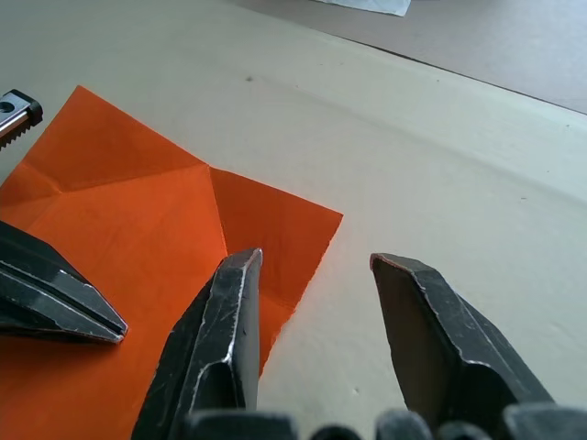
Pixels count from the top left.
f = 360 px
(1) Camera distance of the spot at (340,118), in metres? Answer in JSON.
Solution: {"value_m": 0.184}
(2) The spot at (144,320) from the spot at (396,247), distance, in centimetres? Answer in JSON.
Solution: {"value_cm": 10.3}
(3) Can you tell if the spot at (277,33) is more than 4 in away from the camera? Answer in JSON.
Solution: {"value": true}
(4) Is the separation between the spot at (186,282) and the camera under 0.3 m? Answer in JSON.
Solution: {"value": true}
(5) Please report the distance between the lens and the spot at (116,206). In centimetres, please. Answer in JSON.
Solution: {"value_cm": 16.3}
